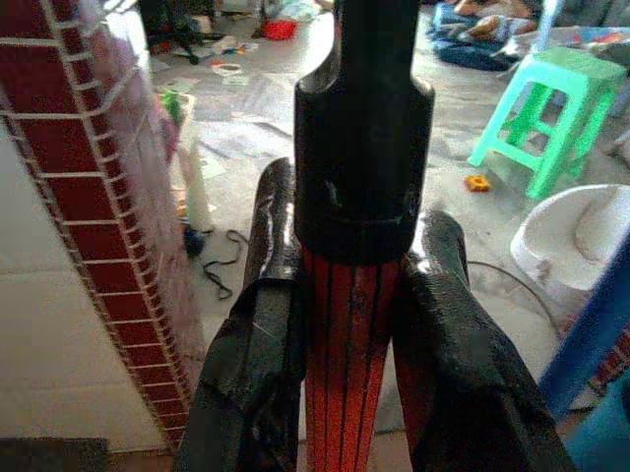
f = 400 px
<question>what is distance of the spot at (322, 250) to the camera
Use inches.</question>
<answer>2.7 in</answer>
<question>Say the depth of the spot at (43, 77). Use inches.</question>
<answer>10.6 in</answer>
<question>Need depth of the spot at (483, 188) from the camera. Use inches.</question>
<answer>55.6 in</answer>
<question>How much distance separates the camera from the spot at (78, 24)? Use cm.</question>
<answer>26.3 cm</answer>
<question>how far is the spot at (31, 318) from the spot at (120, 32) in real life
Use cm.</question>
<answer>31.8 cm</answer>
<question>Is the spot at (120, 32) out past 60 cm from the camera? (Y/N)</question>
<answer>N</answer>
